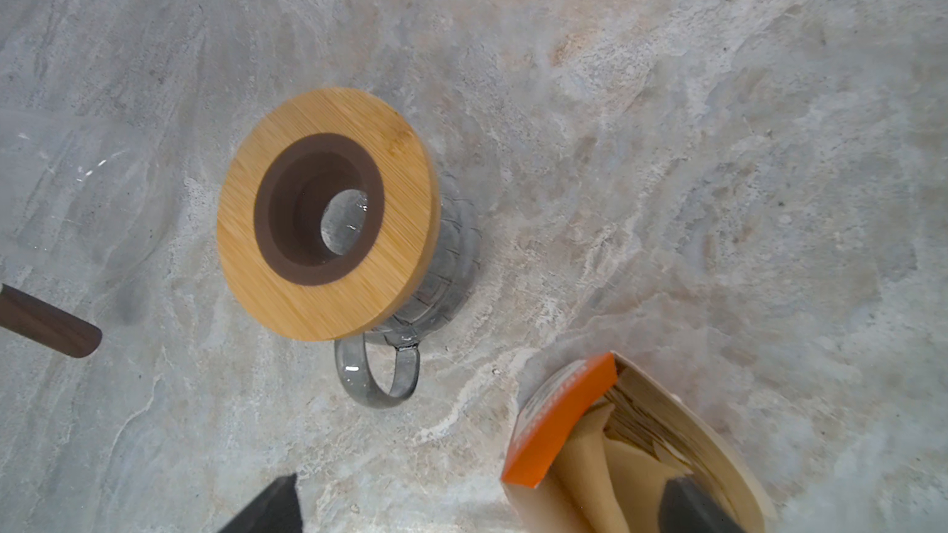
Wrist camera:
- To move the brown insert at x=322, y=167 onto the spot of the brown handle at x=17, y=311 by the shortest path, which way does it go in the image, left or right?
[1] left
[2] right
- [1] left
- Which side of the frame, left or right, would you cut away to lose the brown insert at x=322, y=167 while keeping the brown handle at x=17, y=311?
[1] right
[2] left
- [1] right
